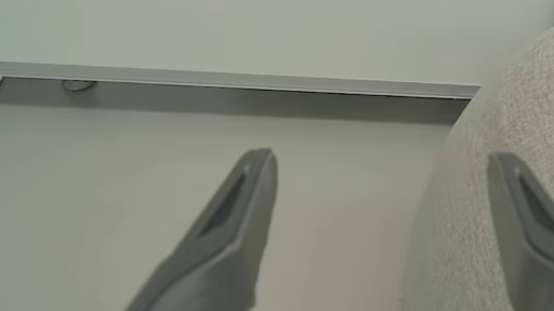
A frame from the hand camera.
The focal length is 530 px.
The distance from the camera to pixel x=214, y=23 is 0.545 meters.
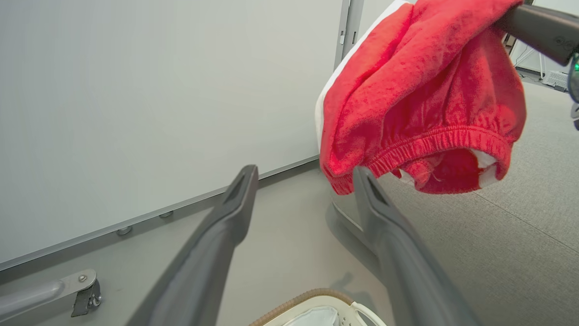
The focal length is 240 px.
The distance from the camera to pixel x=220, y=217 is 0.076 meters.
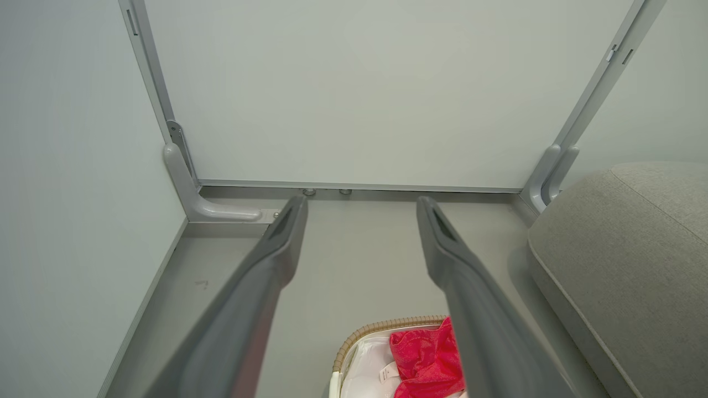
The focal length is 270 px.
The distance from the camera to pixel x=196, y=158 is 0.641 meters.
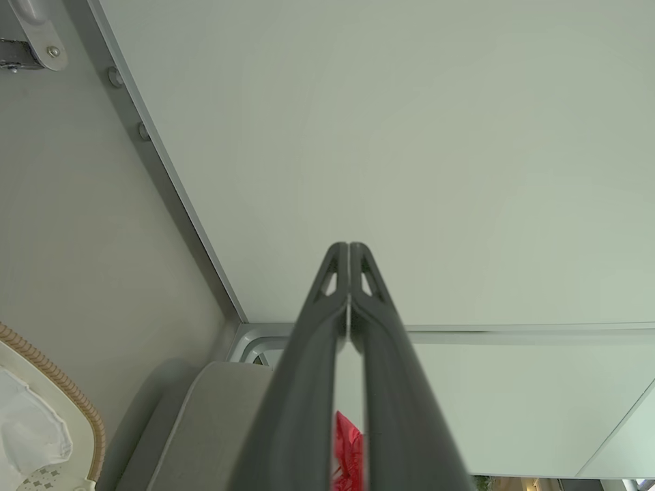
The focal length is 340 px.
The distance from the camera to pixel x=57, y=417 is 0.393 meters.
